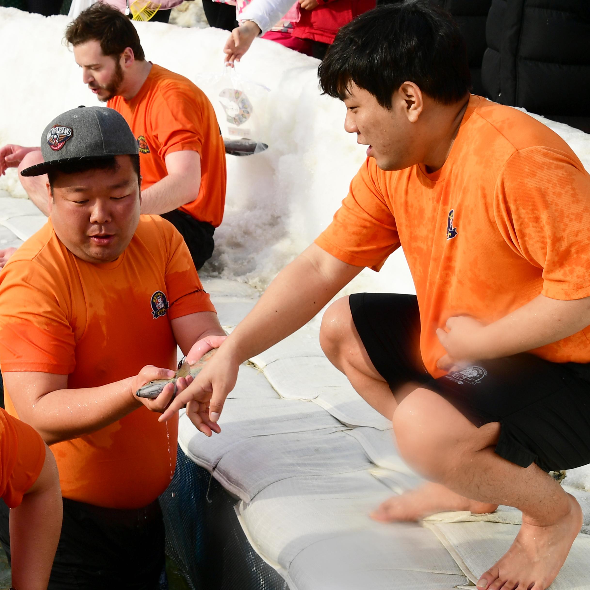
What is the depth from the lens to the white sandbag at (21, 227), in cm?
361.9
